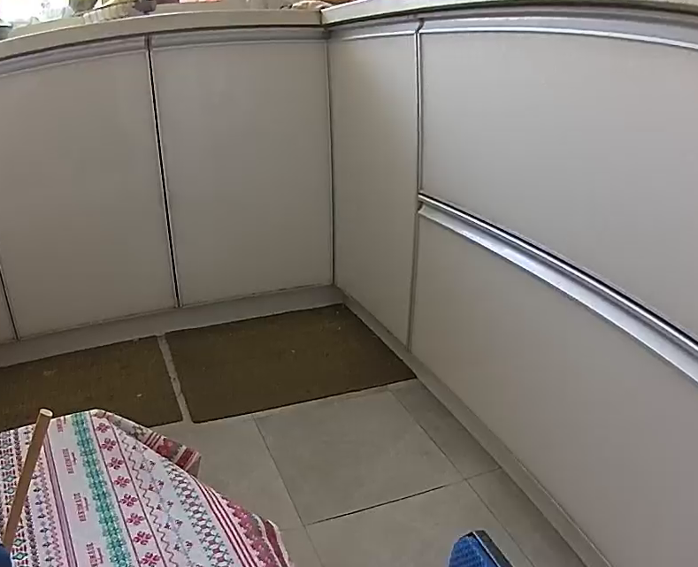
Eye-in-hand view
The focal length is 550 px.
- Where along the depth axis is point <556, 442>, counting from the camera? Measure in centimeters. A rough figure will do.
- Roughly 73 centimeters.
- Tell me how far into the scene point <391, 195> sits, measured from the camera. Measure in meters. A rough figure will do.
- Roughly 1.10 meters.
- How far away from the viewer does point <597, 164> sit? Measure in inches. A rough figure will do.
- Roughly 24 inches.
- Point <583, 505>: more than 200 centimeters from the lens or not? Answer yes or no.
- No.
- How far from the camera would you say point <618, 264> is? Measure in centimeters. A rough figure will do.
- Roughly 60 centimeters.
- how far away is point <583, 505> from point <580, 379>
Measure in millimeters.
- Roughly 179 millimeters.
